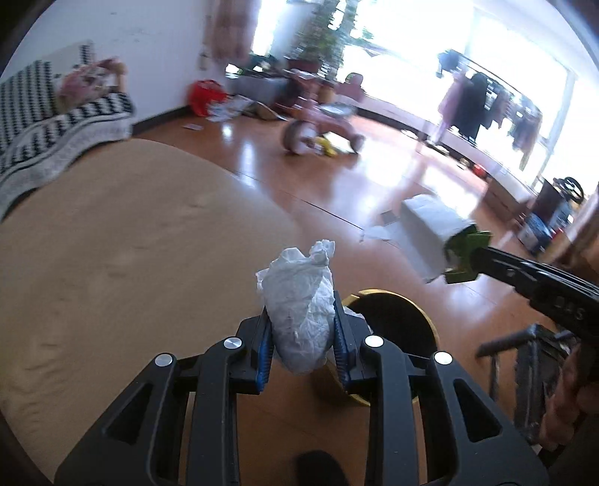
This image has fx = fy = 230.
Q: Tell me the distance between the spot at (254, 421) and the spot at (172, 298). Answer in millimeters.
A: approximately 456 mm
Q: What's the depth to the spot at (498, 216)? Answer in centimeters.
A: approximately 153.7 cm
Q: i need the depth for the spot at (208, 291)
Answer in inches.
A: approximately 7.3 in
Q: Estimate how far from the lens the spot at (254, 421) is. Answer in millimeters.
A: approximately 421 mm
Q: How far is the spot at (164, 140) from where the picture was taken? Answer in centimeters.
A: approximately 133.0 cm
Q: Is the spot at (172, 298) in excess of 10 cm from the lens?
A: yes
